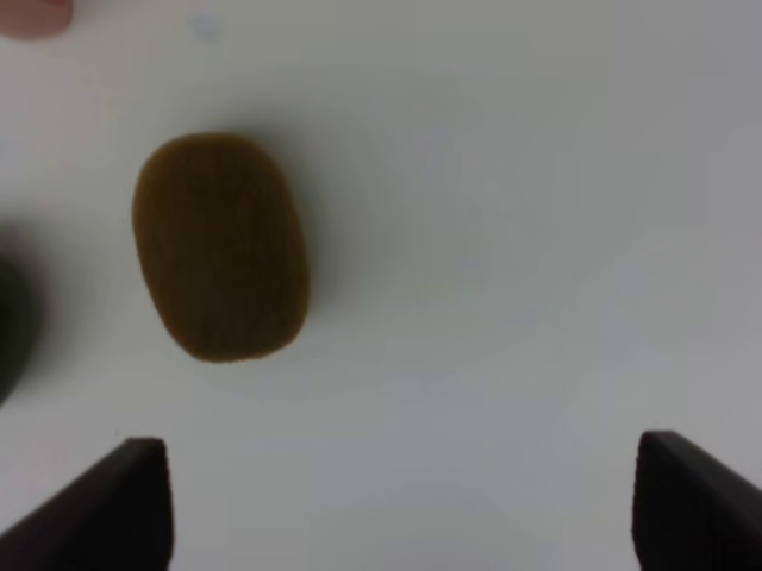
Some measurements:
[INFO] distance from camera to the pink bottle: 249 mm
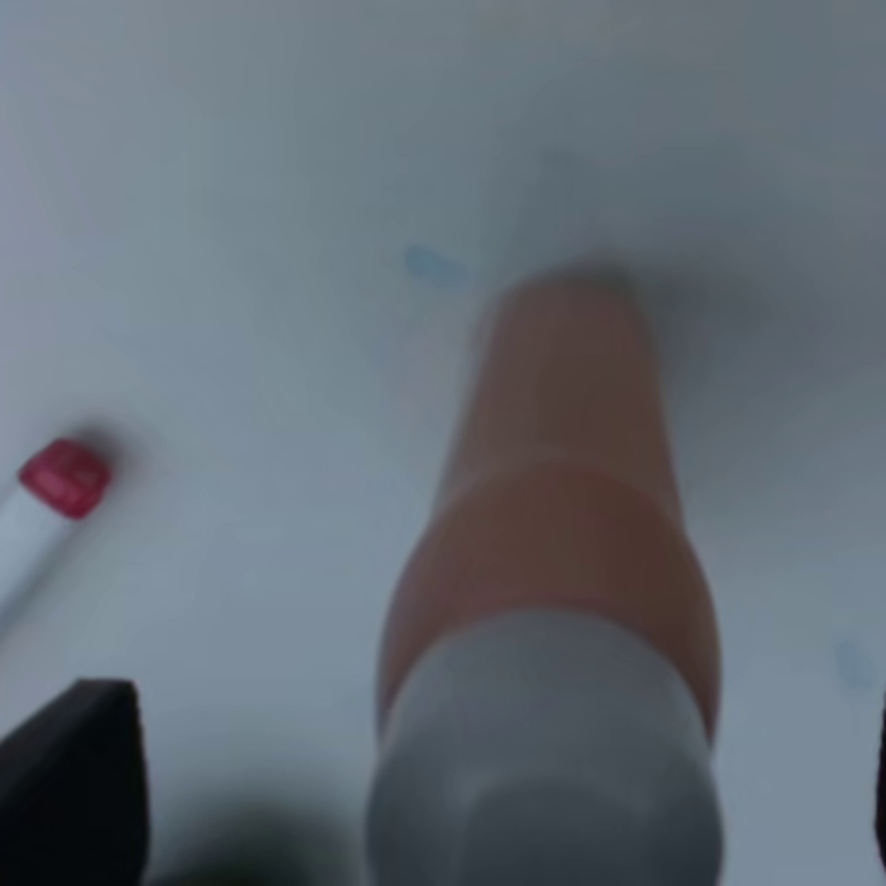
[INFO] distance from camera to the pink bottle at (562, 429): 138 mm
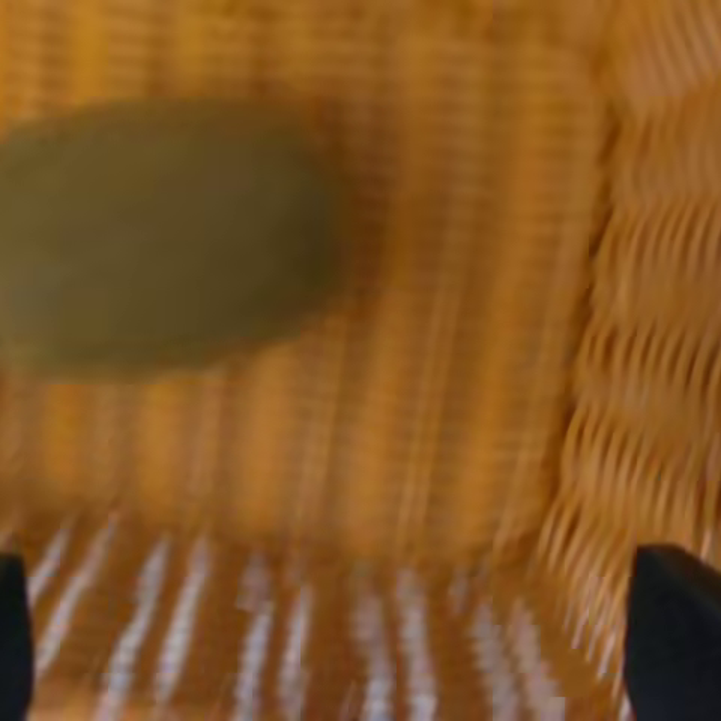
[INFO] distance from camera to the tan basket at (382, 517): 241 mm
